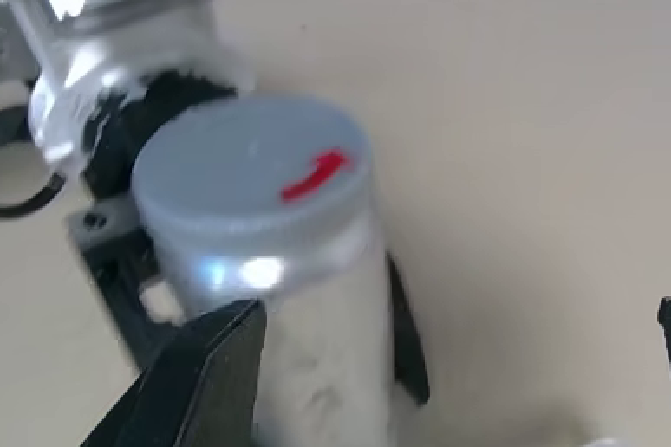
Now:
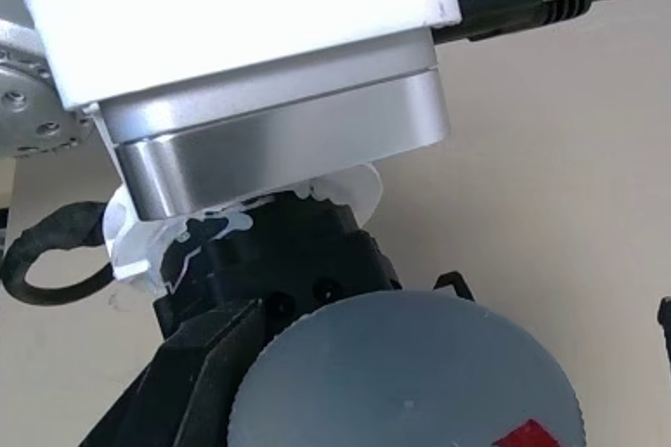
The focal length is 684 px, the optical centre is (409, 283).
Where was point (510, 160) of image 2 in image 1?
[411, 106]
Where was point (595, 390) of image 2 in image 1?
[500, 281]
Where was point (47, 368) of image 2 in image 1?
[7, 329]
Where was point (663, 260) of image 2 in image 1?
[553, 170]
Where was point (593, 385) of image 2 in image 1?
[499, 277]
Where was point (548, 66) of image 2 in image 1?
[439, 24]
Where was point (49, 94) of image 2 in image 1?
out of view
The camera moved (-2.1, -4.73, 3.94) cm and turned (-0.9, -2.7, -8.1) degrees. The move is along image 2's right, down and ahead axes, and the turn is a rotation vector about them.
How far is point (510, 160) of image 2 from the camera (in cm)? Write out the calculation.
In image 1: (411, 106)
Lens distortion: small
Without the rotation = (411, 106) rotated by (0.9, 2.7, 8.1) degrees = (469, 98)
Shift in y = 98 - 160 = -62 px
Pixels from centre = 98 - 283 = -185 px
Depth = (focal length · move down - pixels from centre · move ahead) / shift = (684 · (-4.73) - (-185) · 3.94) / (-62) = (-3235.32 - (-728.9)) / (-62) = -2506.42 / (-62) = 40.4 cm
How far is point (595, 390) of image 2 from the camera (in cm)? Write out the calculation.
In image 1: (500, 281)
Lens distortion: small
Without the rotation = (500, 281) rotated by (0.9, 2.7, 8.1) degrees = (533, 285)
Shift in y = 285 - 390 = -105 px
Pixels from centre = 285 - 283 = 2 px
Depth = (focal length · move down - pixels from centre · move ahead) / shift = (684 · (-4.73) - 2 · 3.94) / (-105) = (-3235.32 - 7.88) / (-105) = -3243.2 / (-105) = 30.9 cm
